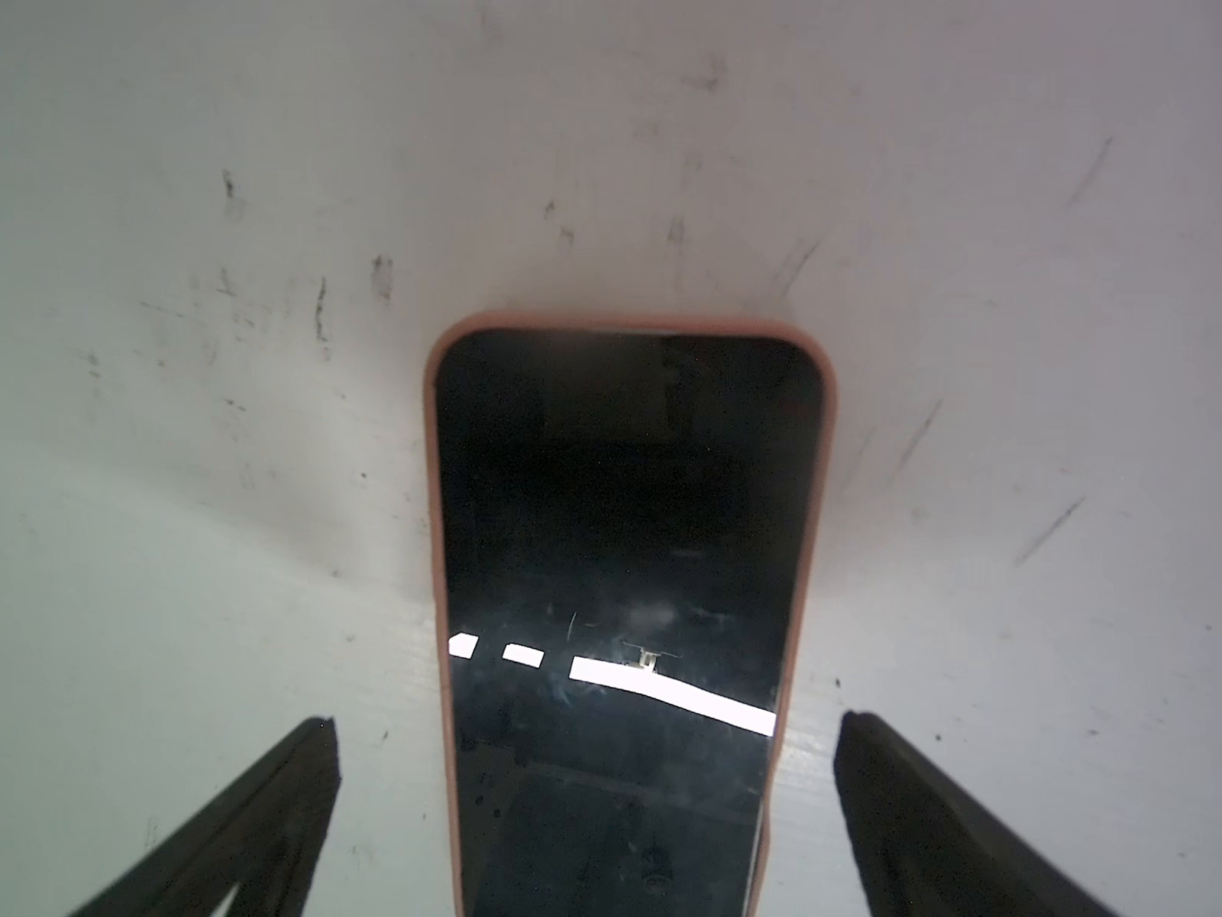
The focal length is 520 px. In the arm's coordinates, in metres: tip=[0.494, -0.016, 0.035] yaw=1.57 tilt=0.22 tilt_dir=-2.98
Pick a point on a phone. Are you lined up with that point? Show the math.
Phone: at (628, 444)
Spot straight below the gripper: (589, 689)
Offset right in the image ≈ 0.007 m
Offset up in the image ≈ 0.050 m
Image right, in the arm's axes = (cos(yaw), sin(yaw)) = (cos(1.57), sin(1.57)) = (0.001, 1.000)
Image up, in the arm's axes = (-sin(yaw), cos(yaw)) = (-1.000, 0.001)
Move = offset right × image right + offset up × image up = 0.007 × (0.001, 1.000) + 0.050 × (-1.000, 0.001) = (-0.050, 0.007) m
Target = tip + move = (0.494, -0.016) + (-0.050, 0.007) = (0.444, -0.009) m
Distance to move = √((-0.050)² + 0.007²) = 0.050 m
Lined up (within 0.02 m)? 0.050 ≥ 0.02, so no
